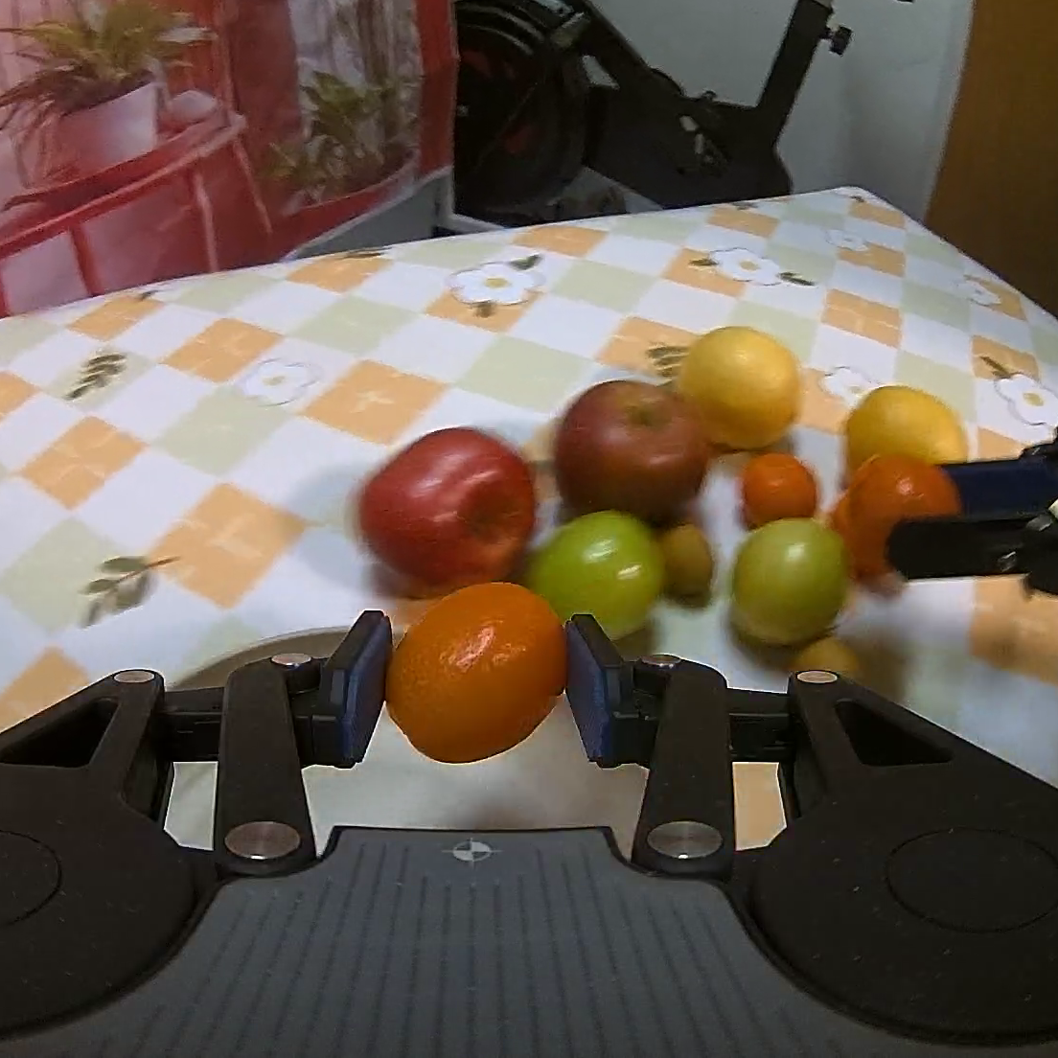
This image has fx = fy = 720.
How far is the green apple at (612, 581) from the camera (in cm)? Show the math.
True size ≈ 4.4 cm
Edge pixels: (558, 529), (648, 615)
Size in the image = √((648 - 558)² + (615 - 529)²) = 124 px
Depth = focal length × true size / size in the image = 720 × 4.4 / 124 = 25.5 cm
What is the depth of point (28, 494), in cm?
31.7
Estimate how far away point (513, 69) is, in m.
1.234
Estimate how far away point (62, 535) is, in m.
0.298
